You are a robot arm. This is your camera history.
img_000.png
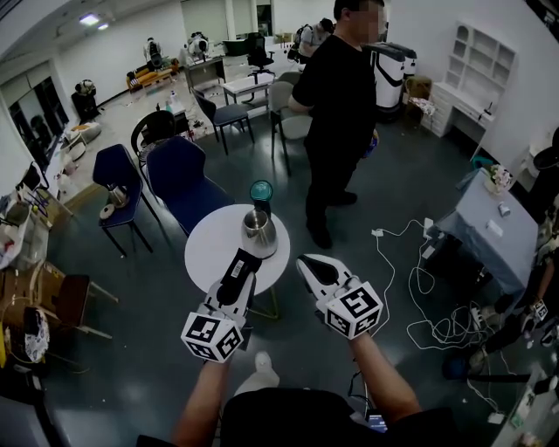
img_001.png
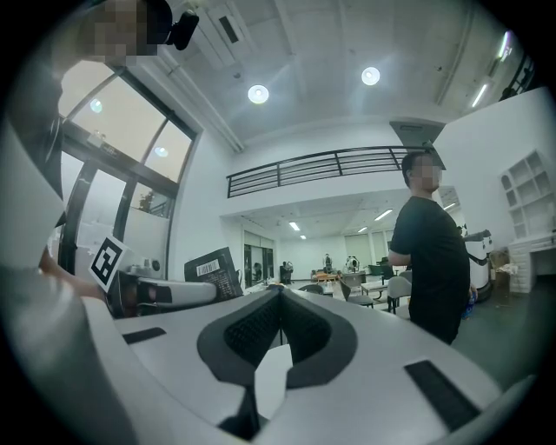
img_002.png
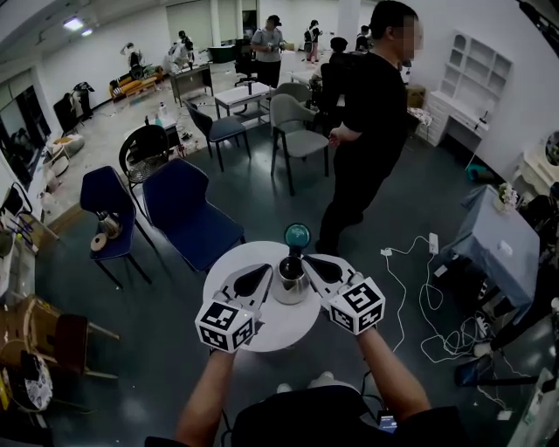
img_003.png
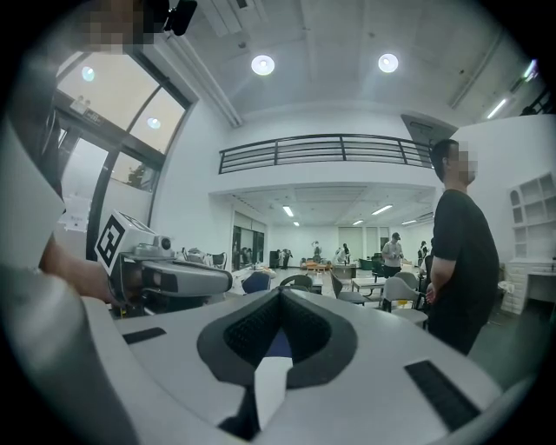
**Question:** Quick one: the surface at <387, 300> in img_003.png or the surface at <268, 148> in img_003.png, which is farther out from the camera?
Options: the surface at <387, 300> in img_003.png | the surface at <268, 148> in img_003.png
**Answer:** the surface at <268, 148> in img_003.png

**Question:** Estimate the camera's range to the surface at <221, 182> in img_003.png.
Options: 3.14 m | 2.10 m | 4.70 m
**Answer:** 3.14 m

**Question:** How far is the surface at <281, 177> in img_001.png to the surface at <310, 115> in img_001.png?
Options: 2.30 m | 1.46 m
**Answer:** 2.30 m

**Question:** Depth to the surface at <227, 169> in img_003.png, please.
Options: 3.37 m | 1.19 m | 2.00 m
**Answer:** 3.37 m

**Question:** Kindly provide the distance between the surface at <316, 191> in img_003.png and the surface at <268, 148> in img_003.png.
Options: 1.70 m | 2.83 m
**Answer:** 1.70 m

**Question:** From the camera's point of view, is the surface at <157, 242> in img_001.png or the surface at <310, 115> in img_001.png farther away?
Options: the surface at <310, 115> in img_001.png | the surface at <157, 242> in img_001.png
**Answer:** the surface at <310, 115> in img_001.png

